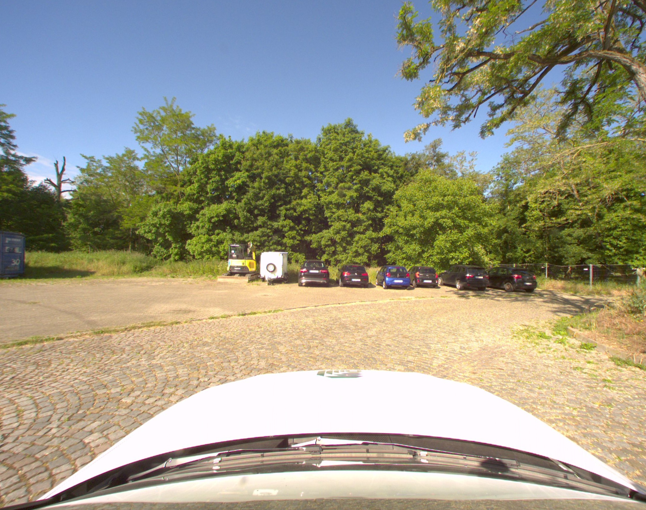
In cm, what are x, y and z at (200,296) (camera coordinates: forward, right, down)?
(1181, -519, 174)

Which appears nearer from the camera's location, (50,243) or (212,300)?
(212,300)

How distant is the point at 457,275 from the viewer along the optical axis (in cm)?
1802

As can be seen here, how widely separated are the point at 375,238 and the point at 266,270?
16.4 metres

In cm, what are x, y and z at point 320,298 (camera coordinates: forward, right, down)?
(1135, -9, 182)

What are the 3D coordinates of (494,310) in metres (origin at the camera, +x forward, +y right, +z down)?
(9.55, 6.22, 1.98)

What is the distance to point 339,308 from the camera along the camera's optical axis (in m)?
9.23

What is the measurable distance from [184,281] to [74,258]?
10211 millimetres

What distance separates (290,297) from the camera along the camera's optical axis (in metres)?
11.8

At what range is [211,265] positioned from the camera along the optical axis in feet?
71.2

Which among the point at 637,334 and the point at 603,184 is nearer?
the point at 637,334

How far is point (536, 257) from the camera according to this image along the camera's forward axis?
36509 mm

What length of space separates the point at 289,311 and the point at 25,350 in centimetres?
541

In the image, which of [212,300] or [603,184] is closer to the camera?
[212,300]

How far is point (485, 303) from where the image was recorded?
11.4 metres

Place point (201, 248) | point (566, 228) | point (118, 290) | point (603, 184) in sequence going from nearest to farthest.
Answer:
1. point (118, 290)
2. point (603, 184)
3. point (201, 248)
4. point (566, 228)

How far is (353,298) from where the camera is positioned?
38.6 feet

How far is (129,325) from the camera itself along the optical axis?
6375 mm

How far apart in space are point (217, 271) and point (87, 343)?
54.8ft

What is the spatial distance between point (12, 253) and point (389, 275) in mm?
21536

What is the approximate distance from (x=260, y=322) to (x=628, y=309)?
8.62 metres

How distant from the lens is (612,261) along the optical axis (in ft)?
61.9

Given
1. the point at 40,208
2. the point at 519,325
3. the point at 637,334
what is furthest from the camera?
the point at 40,208
